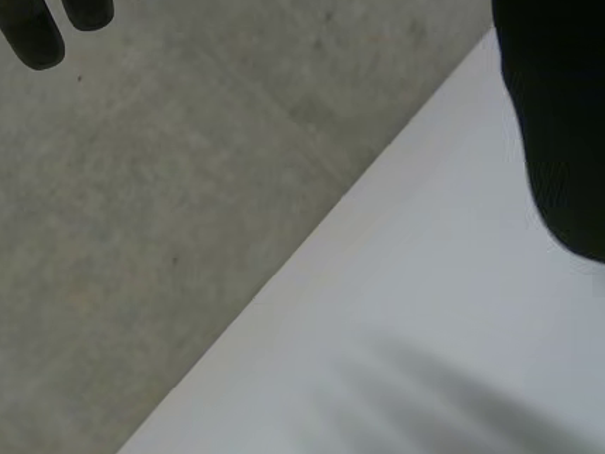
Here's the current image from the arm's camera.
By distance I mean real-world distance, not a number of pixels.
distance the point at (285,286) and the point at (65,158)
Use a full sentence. The vector from the point at (285,286) to the point at (65,158) has a length of 28 cm.
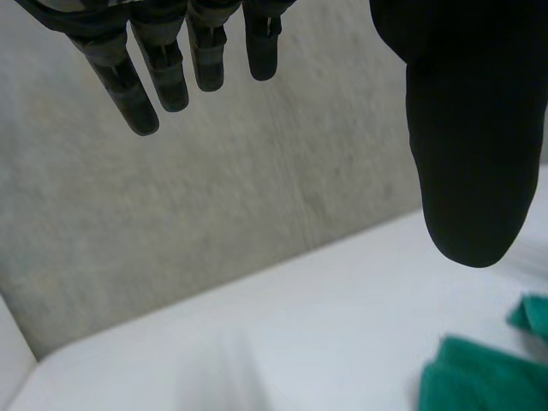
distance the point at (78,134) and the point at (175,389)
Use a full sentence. The vector from the point at (78,134) to the point at (175,389) has a length of 44 cm.
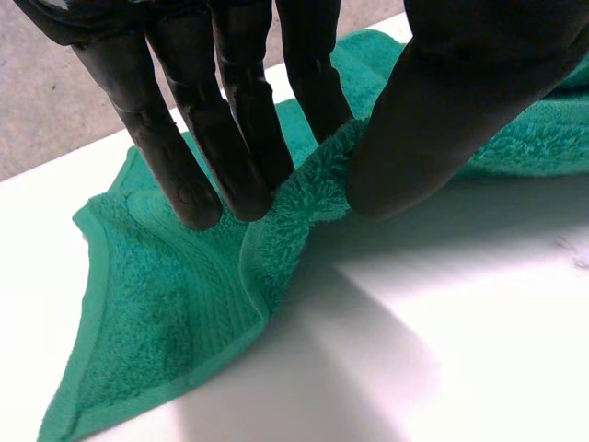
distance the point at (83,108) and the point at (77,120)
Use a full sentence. The vector from the point at (83,108) to the point at (77,120) has a length of 2 cm.
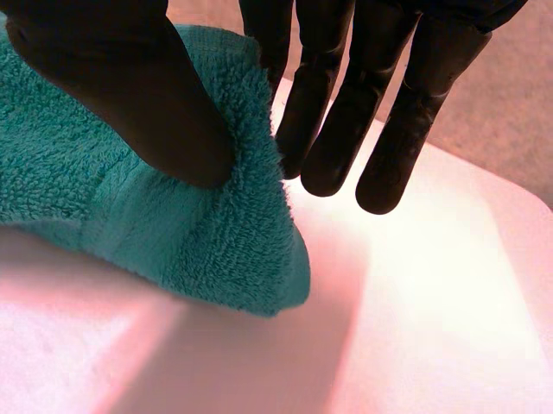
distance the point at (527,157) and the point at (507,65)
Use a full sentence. The vector from the point at (527,157) to the point at (507,65) has a length of 16 cm.
